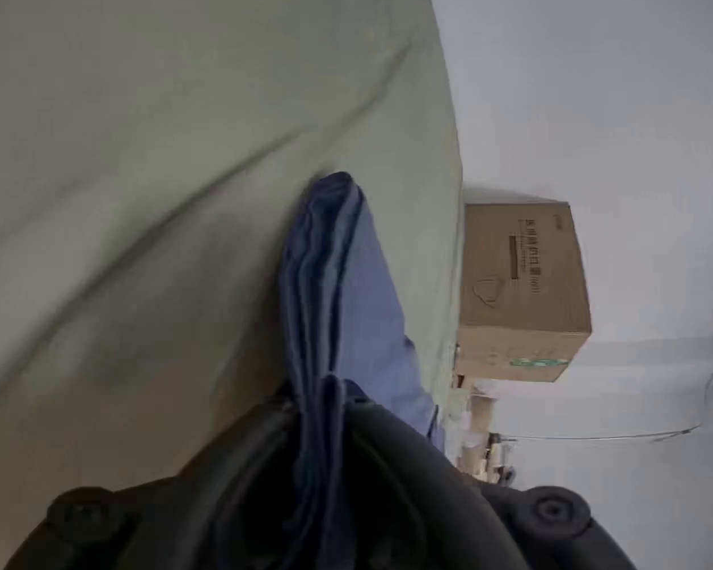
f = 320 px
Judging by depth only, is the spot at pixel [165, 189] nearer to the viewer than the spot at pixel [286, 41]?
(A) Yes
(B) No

A

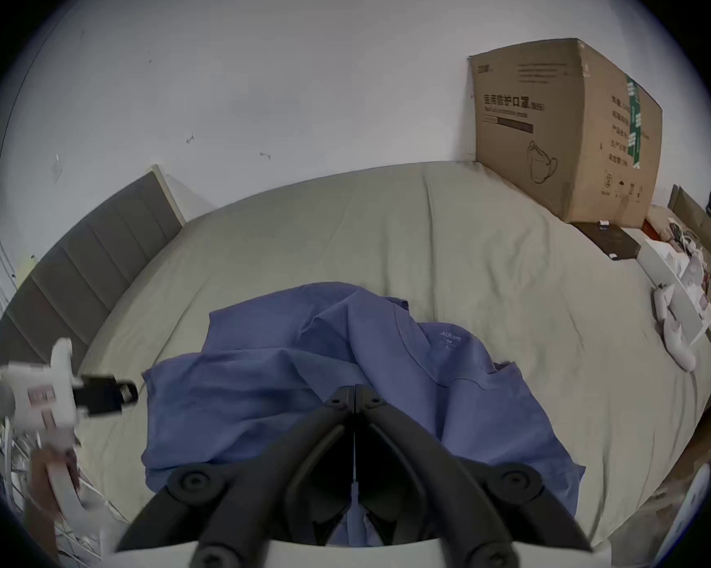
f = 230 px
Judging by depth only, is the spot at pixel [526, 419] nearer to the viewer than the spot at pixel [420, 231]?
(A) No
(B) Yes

B

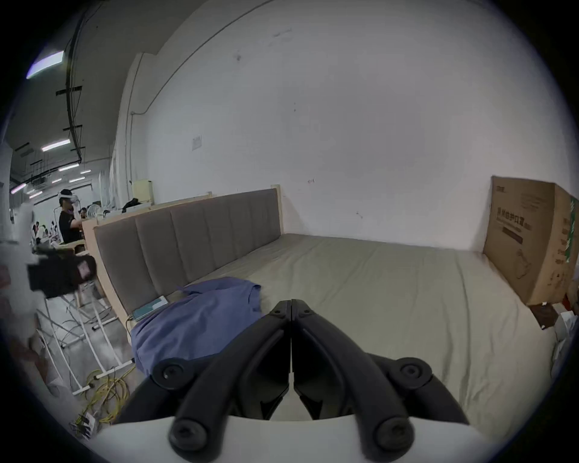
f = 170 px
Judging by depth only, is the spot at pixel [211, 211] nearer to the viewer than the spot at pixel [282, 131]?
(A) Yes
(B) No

A

